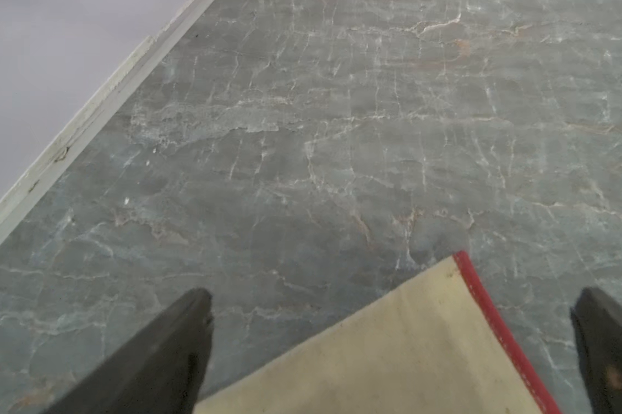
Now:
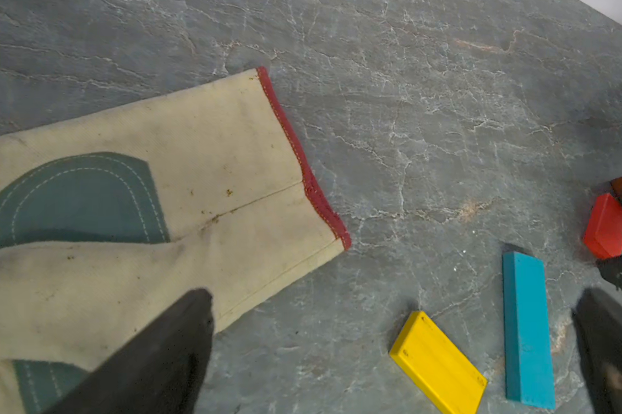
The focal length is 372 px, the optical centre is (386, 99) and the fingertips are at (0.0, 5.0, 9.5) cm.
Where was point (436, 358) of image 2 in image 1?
out of view
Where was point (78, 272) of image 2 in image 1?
out of view
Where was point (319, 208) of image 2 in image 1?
out of view
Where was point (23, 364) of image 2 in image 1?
out of view
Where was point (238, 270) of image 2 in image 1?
out of view
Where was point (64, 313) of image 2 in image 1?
out of view
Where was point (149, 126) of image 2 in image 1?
[325, 388]
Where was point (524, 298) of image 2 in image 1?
out of view
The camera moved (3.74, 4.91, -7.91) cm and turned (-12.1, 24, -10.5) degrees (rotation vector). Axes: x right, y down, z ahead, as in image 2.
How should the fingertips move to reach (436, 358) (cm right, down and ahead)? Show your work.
Match in image 1: out of view, so can't triangulate
Depth by eye ≈ 22.8 cm
Right of the camera ≈ 3.1 cm
Down from the camera ≈ 14.9 cm
From the fingertips = (right, down, depth) - fingertips = (3.1, 14.9, 22.8) - (0.0, 5.0, 9.5) = (3.1, 9.9, 13.3) cm
Between the fingers? no
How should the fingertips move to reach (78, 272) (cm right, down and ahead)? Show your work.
Match in image 1: out of view, so can't triangulate
Depth by eye ≈ 16.6 cm
Right of the camera ≈ -13.8 cm
Down from the camera ≈ 7.3 cm
From the fingertips = (right, down, depth) - fingertips = (-13.8, 7.3, 16.6) - (0.0, 5.0, 9.5) = (-13.8, 2.3, 7.1) cm
Between the fingers? no
